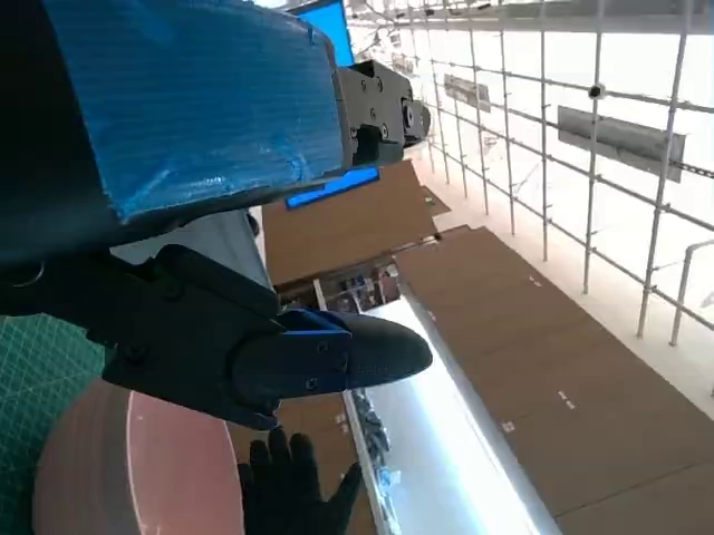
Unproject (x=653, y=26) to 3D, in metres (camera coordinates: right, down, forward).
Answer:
(1.654, -1.358, 2.409)

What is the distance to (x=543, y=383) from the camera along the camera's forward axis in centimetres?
253.8

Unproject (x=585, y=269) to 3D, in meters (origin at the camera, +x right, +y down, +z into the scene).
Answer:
(1.889, -0.008, 3.580)

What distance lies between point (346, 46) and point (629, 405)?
7.470ft

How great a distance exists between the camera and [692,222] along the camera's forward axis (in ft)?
8.69

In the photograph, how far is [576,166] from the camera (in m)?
3.47

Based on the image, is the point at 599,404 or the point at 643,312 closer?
the point at 599,404

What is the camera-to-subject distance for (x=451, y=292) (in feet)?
11.15

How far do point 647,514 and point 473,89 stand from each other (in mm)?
3975

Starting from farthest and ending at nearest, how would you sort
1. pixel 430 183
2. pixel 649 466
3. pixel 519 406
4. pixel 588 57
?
pixel 430 183 → pixel 588 57 → pixel 519 406 → pixel 649 466

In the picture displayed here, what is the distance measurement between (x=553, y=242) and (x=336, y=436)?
2.64 metres

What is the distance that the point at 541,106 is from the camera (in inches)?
142.52

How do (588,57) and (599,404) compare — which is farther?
(588,57)

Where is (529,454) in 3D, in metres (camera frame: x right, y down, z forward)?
(0.893, 0.947, 2.233)

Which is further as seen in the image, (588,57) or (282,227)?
(282,227)

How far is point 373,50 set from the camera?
16.802 feet

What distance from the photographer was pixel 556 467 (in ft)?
7.02

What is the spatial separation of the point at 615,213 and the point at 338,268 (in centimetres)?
228.7

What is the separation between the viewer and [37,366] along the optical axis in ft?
1.03

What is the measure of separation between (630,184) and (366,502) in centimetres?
272.2

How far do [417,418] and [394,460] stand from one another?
320 mm

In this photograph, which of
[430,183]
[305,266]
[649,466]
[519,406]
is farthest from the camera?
[430,183]

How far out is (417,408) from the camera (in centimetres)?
291.0
